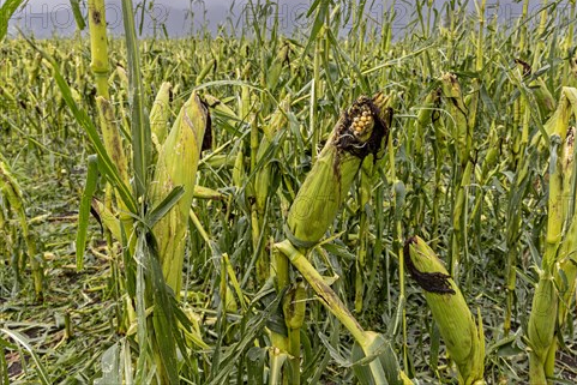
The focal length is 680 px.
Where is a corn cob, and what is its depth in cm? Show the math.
Location: (174, 176)
Endpoints: (169, 284), (193, 92)
Size in the image = √((193 − 169)² + (284 − 92)²) = 193 px
Physical size ≈ 25.0 cm
Distance from the camera = focal length × physical size ÷ size in the image = 680 × 25.0 ÷ 193 = 88.1 cm
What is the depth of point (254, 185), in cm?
128.0
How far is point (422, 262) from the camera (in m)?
0.892
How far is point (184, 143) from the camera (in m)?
0.887
